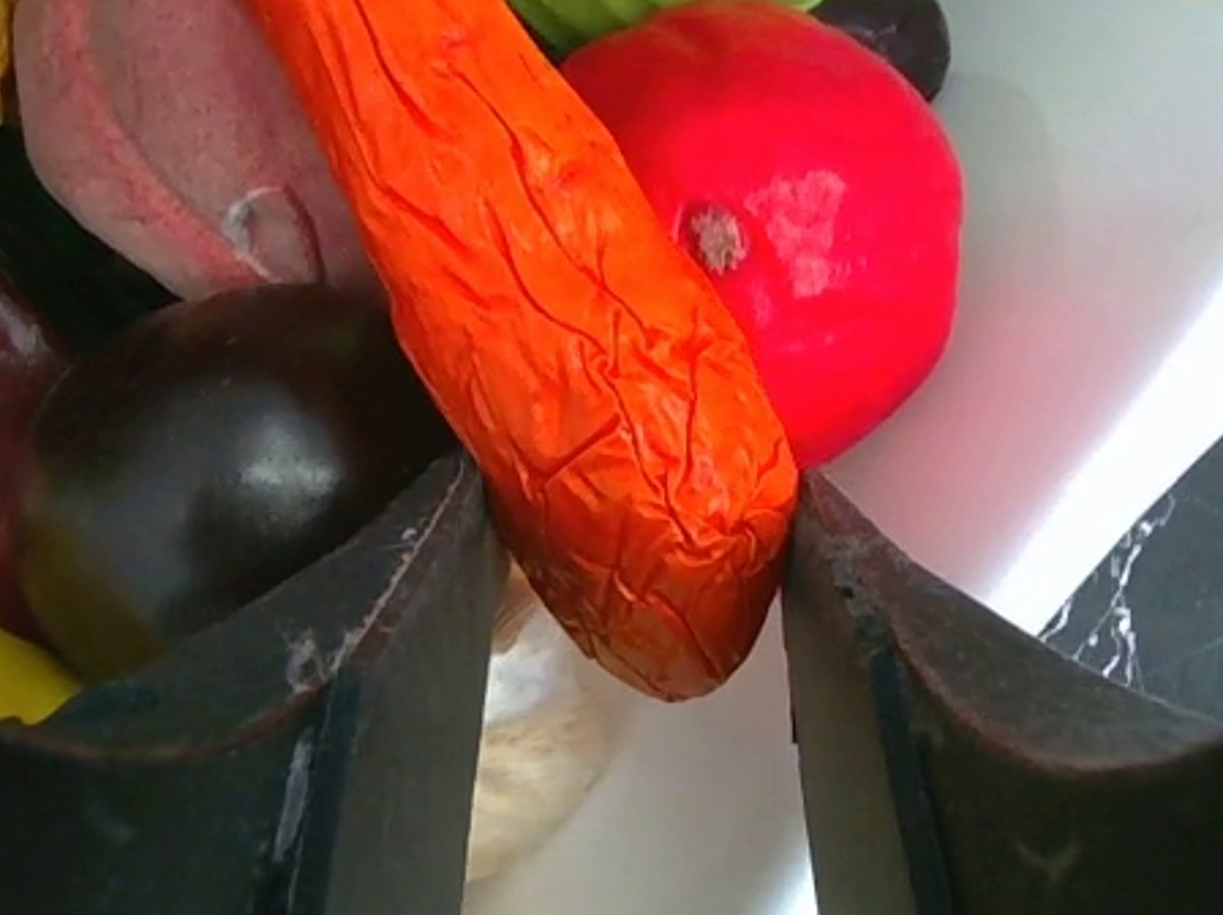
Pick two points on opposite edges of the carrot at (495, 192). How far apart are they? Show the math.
True size ~ 3.0 cm
Edges: (371, 257), (606, 136)
Apparent size = sqrt((606 - 371)**2 + (257 - 136)**2) = 264 px
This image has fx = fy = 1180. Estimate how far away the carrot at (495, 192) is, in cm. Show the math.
Depth = focal length * true size / apparent size = 1180 * 3.0 / 264 = 13.4 cm
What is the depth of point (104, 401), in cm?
14.1
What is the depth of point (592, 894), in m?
0.168
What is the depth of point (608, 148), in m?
0.136
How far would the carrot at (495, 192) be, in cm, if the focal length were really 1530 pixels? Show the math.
Depth = focal length * true size / apparent size = 1530 * 3.0 / 264 = 17.4 cm
